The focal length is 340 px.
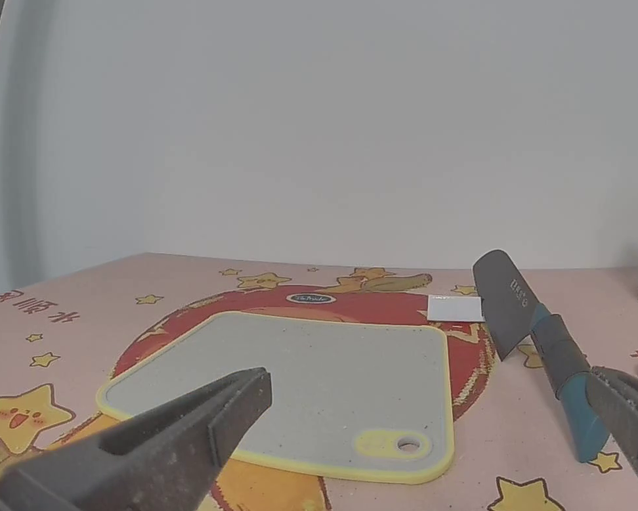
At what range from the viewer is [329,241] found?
63.3 cm

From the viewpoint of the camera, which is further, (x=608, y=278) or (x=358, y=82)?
(x=358, y=82)

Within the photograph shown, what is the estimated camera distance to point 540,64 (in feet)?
1.504

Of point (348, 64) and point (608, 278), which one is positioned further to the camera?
point (348, 64)

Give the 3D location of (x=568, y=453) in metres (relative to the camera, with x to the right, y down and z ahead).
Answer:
(0.137, 0.125, 0.156)

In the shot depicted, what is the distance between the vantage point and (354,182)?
59.9 cm

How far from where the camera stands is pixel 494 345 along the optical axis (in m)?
0.302

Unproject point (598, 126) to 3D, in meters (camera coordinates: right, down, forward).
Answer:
(0.485, -0.223, 0.447)

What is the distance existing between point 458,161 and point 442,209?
8.9cm

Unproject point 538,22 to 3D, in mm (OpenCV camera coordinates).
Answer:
(372, -418, 441)

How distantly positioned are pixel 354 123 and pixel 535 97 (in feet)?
1.072

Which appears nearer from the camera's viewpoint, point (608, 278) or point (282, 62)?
point (608, 278)

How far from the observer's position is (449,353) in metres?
0.299

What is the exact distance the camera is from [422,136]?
1.799 ft

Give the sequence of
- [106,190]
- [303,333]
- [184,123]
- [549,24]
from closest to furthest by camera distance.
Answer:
[303,333] → [549,24] → [184,123] → [106,190]

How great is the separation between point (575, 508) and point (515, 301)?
19.2 cm

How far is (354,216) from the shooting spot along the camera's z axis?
2.003 feet

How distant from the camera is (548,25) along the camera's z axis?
43.7 cm

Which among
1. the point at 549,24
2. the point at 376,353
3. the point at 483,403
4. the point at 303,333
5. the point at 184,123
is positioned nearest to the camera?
the point at 483,403

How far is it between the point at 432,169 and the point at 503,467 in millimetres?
486

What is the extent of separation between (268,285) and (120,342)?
0.766 ft

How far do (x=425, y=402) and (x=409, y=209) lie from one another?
1.328 feet

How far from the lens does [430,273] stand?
558 millimetres
